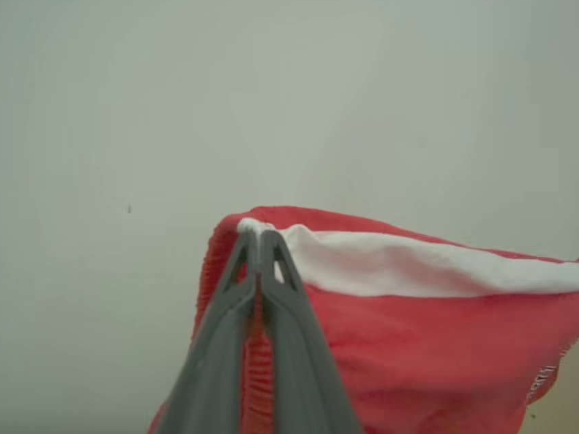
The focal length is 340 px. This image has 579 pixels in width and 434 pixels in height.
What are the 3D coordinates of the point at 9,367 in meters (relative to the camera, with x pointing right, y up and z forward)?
(-0.313, -0.170, 0.336)

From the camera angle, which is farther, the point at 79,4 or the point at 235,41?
the point at 235,41

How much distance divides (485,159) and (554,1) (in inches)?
11.55

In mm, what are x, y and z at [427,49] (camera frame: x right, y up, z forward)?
(208, 254, 519)

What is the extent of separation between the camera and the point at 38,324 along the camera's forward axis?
1.128 ft

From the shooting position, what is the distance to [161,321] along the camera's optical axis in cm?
42.7

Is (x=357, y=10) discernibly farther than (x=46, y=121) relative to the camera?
Yes

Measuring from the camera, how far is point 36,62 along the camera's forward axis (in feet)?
0.935

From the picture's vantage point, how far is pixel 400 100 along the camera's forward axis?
0.522 meters

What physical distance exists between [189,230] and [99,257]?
109mm

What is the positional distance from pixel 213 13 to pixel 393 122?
30.6 cm

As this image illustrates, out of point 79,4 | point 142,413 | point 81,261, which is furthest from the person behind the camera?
point 142,413

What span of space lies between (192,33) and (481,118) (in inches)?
20.61

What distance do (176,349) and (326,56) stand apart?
0.446 meters

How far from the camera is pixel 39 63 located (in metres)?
0.287

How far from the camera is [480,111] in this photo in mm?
618

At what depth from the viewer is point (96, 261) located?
36.4 centimetres

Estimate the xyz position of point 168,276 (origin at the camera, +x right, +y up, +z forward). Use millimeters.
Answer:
(-156, -76, 417)

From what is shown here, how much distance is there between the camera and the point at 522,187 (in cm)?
71.9

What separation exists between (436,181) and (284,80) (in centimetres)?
33.7

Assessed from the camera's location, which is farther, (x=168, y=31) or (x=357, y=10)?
(x=357, y=10)

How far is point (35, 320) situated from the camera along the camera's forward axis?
341 mm

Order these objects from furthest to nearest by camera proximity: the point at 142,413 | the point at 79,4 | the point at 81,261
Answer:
the point at 142,413 > the point at 81,261 > the point at 79,4
